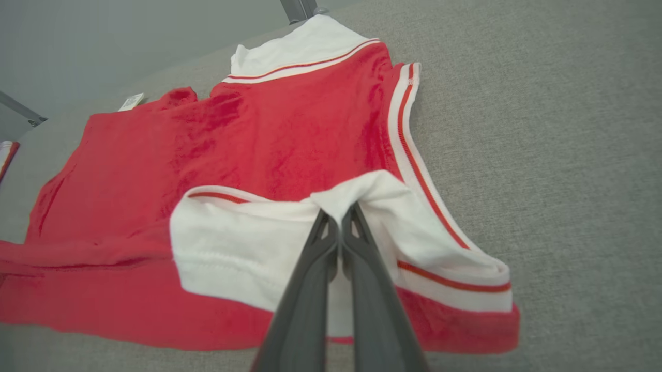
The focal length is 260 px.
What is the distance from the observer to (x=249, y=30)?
0.495 metres

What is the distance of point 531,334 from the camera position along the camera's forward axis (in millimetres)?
115

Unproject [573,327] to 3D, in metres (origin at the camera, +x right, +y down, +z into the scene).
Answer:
(0.114, 0.066, 0.112)

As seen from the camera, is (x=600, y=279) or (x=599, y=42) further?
(x=599, y=42)

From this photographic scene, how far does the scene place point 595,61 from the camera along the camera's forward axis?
16.6 centimetres

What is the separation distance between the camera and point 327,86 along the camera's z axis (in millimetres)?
212

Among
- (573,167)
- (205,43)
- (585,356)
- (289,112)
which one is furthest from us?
(205,43)

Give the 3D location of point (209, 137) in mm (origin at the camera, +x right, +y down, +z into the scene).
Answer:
(-106, -44, 226)

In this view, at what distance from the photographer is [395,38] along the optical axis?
23.0cm

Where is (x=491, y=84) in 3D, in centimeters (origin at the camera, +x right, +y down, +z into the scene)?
(11.7, -7.3, 17.9)

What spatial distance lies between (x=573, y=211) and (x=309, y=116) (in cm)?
17.7

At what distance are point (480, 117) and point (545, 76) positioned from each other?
57 millimetres

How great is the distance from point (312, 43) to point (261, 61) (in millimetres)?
56

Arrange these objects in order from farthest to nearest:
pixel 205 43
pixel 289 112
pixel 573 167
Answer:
1. pixel 205 43
2. pixel 289 112
3. pixel 573 167

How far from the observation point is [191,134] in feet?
0.763

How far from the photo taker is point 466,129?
0.552ft

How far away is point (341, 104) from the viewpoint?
0.653ft

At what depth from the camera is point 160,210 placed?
0.202m

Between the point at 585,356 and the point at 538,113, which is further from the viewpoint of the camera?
the point at 538,113

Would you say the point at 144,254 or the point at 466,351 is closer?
the point at 466,351

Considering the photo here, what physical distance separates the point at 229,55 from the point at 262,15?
0.766ft

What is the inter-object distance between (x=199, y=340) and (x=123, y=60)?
0.681 metres

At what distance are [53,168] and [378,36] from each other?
41.6 cm
